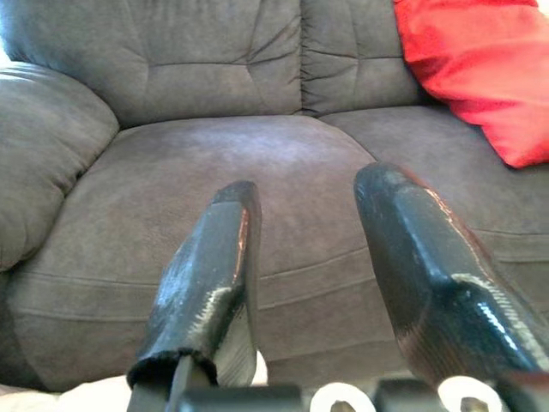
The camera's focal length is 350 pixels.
What depth would a depth sensor at the camera report for the surface at 436,51, in m? Digits only. 0.805
Which is nearer to the camera, would you say: the surface at 232,112 or the surface at 28,210? surface at 28,210
closer to camera: the surface at 323,246 or the surface at 247,377? surface at 247,377
